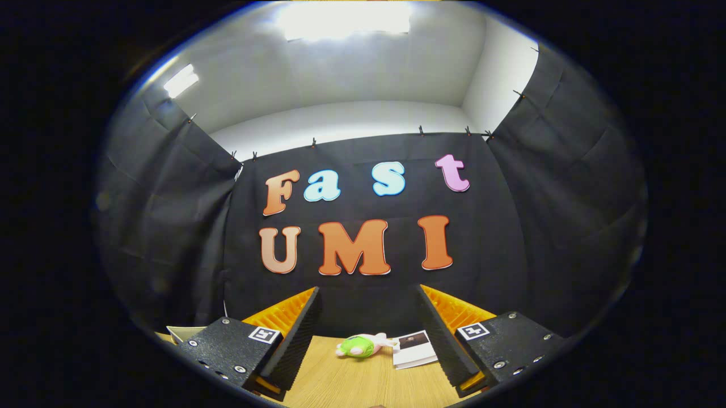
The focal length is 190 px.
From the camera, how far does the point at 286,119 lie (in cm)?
195.7

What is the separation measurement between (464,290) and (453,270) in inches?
5.38

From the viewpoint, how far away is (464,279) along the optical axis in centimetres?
77.0

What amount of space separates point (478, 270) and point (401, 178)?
721mm

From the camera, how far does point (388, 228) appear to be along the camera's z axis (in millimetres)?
934

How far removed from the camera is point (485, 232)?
84.8 cm

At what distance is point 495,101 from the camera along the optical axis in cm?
126.0

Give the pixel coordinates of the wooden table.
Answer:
(351, 385)

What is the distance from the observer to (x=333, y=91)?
182.3cm

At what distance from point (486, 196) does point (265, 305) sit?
1468 mm

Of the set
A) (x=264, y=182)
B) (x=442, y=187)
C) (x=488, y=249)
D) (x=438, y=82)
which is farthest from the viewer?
(x=438, y=82)

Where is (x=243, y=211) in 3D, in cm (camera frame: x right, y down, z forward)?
(-85.4, -0.4, 107.5)

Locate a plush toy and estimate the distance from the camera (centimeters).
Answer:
(361,345), 43.3 centimeters

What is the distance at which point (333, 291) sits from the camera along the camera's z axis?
826 mm

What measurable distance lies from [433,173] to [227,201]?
1.450m

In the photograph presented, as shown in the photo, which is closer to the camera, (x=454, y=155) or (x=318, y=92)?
(x=454, y=155)

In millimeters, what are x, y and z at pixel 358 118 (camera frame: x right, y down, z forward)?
(-115, -1248, 1911)

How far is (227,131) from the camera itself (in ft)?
6.459

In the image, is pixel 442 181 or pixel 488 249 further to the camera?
pixel 442 181
